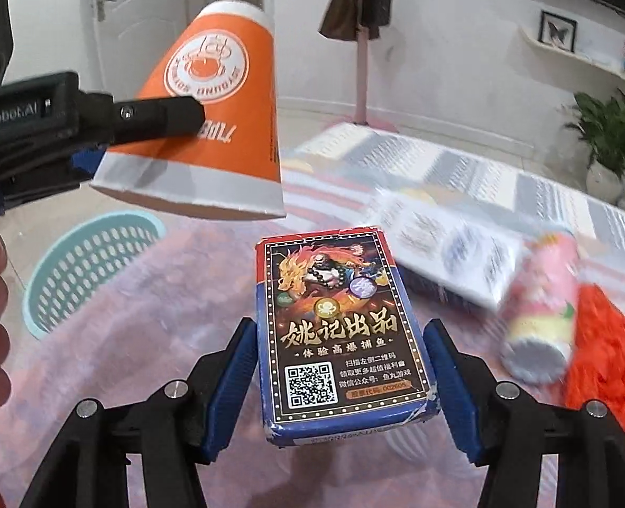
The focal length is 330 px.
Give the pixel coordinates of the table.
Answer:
(159,379)

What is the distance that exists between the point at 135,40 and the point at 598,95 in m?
2.633

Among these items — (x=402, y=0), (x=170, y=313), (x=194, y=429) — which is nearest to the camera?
(x=194, y=429)

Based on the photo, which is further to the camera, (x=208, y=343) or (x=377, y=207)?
(x=377, y=207)

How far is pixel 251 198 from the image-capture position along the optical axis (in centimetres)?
14.6

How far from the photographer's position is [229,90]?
14.2 centimetres

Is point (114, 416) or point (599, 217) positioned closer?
point (114, 416)

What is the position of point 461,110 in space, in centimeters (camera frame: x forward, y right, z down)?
(139.8, 73.4, -72.1)

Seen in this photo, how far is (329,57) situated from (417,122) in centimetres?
61.6

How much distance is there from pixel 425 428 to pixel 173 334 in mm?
193

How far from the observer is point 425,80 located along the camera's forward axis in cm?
139.8

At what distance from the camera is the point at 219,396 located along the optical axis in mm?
77

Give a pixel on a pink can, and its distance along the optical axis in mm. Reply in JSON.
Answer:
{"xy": [540, 305], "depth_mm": 177}

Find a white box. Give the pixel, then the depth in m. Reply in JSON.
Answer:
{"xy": [456, 252], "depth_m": 0.212}

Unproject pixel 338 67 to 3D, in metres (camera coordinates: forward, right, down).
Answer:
(1.583, 0.124, -1.025)

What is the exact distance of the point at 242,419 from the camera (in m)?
0.184

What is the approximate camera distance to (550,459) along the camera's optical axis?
0.135 metres

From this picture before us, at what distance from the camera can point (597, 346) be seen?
15.1cm

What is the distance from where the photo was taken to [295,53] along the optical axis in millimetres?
1649

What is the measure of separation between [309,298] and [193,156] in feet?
0.260
